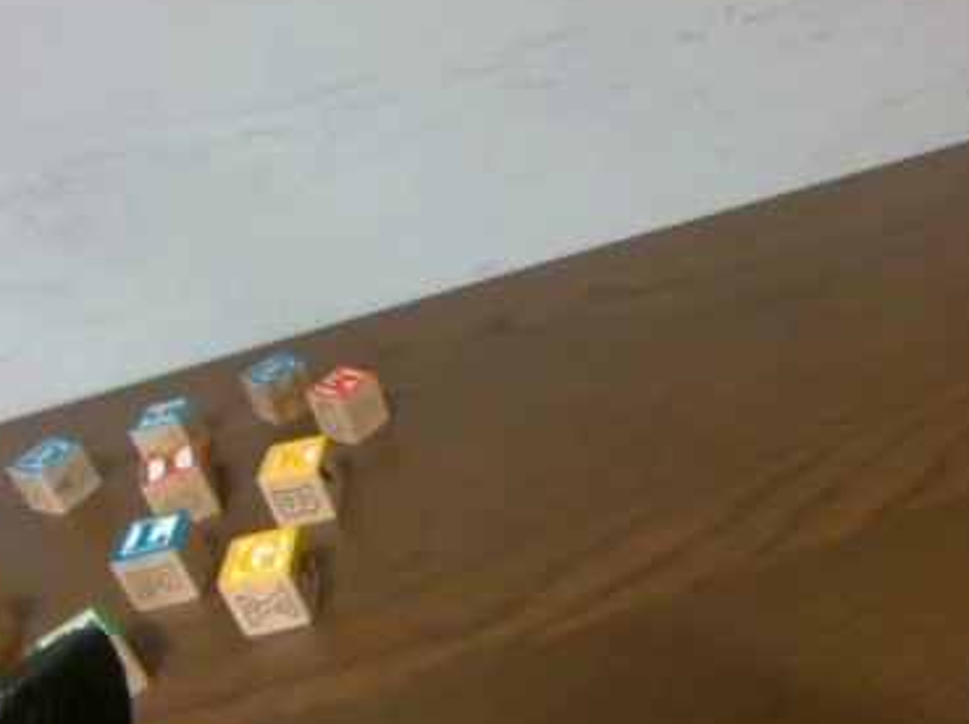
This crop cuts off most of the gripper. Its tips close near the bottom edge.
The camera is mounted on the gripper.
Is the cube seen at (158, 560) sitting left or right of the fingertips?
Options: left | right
left
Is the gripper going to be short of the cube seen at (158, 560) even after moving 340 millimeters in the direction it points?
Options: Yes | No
No
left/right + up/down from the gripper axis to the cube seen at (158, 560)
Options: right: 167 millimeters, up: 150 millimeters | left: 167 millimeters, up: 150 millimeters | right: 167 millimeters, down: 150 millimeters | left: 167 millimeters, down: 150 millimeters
left: 167 millimeters, down: 150 millimeters
